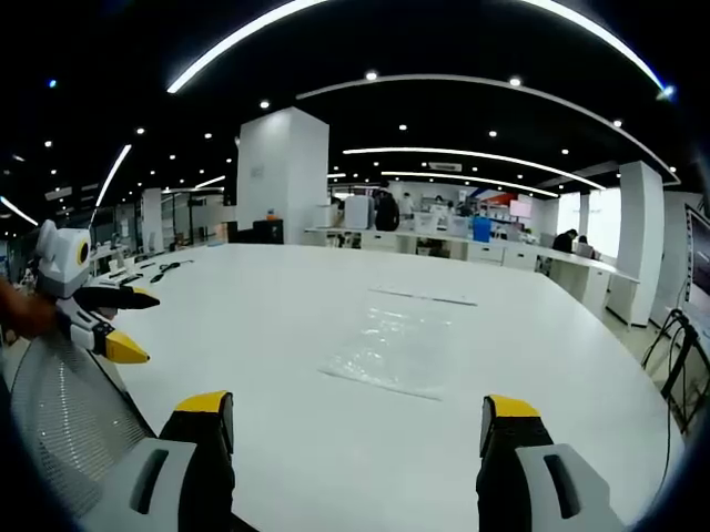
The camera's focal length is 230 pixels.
Checking the strip at (423, 297) against the bag at (387, 349), the one with less depth is the bag.
A straight line from the bag at (387, 349) to point (303, 157) would be 341.4 cm long.
Point (477, 374) and the strip at (423, 297) sit about 32.4 cm from each other.
Measured from the camera, point (300, 195) is 311.1 cm away.
